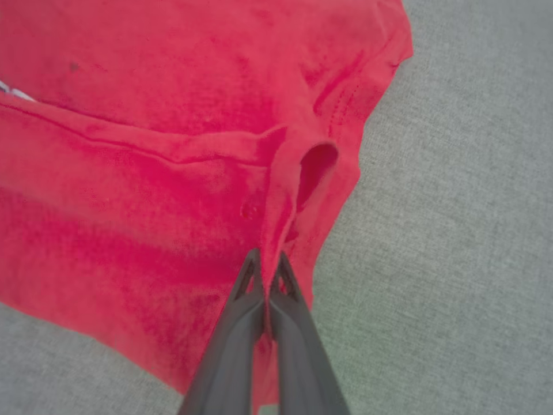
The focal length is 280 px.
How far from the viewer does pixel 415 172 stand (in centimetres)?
14.7

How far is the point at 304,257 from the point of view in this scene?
0.128 metres

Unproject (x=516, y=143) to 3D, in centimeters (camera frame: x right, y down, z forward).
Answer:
(13.2, -3.5, 15.9)

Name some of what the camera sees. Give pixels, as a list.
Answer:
- red hem (291, 191)

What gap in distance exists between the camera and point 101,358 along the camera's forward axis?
0.389 feet

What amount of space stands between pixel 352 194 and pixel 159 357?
0.372 feet

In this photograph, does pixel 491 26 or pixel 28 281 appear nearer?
pixel 28 281

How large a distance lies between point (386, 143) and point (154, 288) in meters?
0.132

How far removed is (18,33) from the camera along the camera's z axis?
0.446 ft

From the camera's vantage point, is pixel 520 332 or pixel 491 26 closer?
pixel 520 332

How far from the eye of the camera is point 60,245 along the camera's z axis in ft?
0.400

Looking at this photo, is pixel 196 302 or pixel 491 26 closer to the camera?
pixel 196 302

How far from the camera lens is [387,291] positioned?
0.134 m

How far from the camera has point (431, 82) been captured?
0.535 ft

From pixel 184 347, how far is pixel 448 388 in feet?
0.387

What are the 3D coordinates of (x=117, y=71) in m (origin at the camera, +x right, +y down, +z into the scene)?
(-0.081, -0.069, 0.139)

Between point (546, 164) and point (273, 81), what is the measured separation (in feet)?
0.509

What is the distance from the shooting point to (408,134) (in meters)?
0.152
